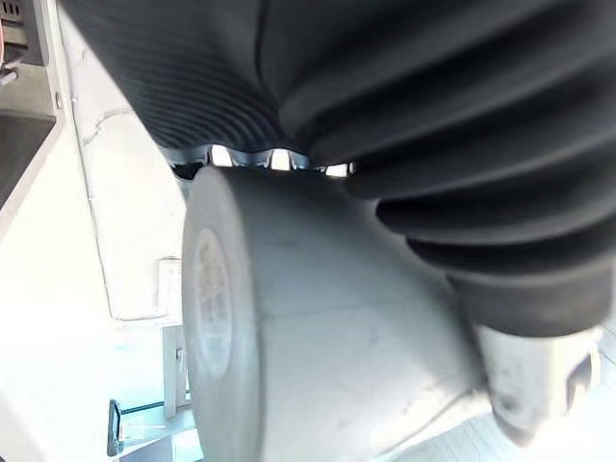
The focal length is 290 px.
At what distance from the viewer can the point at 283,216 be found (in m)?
0.07

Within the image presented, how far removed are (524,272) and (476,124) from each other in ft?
0.10

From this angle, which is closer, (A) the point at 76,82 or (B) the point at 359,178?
(B) the point at 359,178

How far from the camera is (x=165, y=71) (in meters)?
0.07

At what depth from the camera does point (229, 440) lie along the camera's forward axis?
0.07 m

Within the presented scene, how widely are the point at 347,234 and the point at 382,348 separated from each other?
28 millimetres

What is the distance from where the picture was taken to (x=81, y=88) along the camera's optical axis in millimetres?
567

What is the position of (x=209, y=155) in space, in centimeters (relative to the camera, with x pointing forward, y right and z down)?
(9.1, -3.4, -2.6)

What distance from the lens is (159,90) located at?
70 millimetres

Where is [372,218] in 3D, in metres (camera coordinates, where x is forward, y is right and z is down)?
(0.077, 0.015, -0.006)

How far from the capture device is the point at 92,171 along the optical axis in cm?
66.7

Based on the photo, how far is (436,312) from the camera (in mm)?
73

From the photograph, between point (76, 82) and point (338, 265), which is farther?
point (76, 82)

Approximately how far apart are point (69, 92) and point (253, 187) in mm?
724

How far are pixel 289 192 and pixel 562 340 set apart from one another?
0.233 feet

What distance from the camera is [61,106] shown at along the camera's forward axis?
1.861ft

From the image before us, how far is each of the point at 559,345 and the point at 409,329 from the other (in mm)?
32

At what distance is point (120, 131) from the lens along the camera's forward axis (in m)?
0.65

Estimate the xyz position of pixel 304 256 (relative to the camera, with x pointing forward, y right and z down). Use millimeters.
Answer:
(67, -3, 4)

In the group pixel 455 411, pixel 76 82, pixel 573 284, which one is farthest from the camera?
pixel 76 82

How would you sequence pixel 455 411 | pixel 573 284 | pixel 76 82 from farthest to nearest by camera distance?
1. pixel 76 82
2. pixel 455 411
3. pixel 573 284
